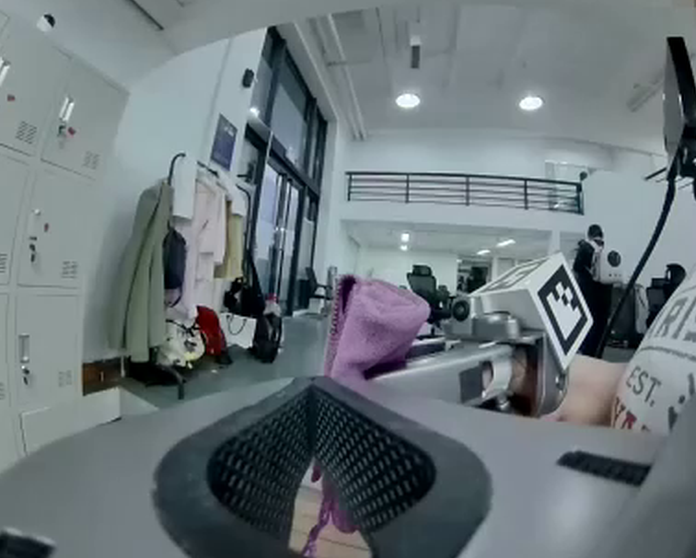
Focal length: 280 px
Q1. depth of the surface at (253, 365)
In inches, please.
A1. The depth is 92.1 in.

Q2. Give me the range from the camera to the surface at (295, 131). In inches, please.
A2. Estimated at 166.1 in.

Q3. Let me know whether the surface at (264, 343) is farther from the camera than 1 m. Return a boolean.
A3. true

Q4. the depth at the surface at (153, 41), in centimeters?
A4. About 116.8 cm.

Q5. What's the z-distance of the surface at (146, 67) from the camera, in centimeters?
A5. About 119.6 cm.

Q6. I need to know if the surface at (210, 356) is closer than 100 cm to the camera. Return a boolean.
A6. false

